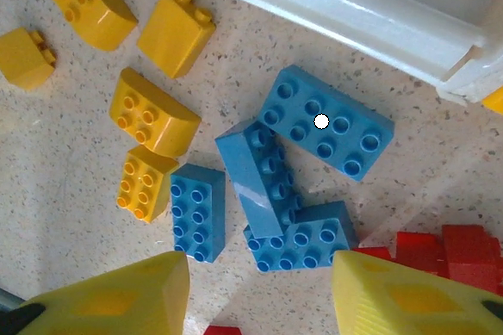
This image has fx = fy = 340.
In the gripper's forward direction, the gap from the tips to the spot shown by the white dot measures nine centimetres.
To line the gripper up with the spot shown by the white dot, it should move three centimetres right and one centimetre up.
